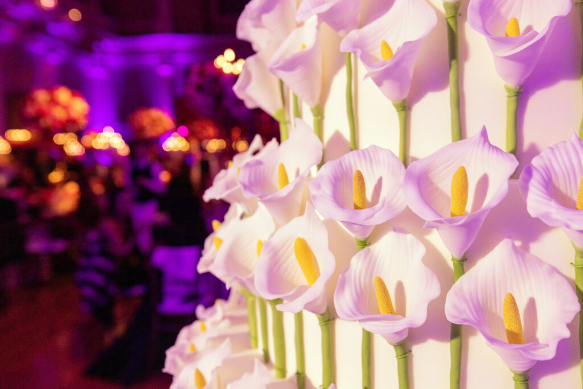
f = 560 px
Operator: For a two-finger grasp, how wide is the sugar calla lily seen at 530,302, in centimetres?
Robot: 6.8 cm.
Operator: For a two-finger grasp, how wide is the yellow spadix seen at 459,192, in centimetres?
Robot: 0.9 cm.
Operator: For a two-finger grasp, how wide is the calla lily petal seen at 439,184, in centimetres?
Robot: 6.1 cm.
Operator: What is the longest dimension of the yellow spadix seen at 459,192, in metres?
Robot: 0.028 m.
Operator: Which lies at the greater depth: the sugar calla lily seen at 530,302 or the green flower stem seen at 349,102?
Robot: The green flower stem.
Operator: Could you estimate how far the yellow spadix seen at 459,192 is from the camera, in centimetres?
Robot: 31.9 cm.
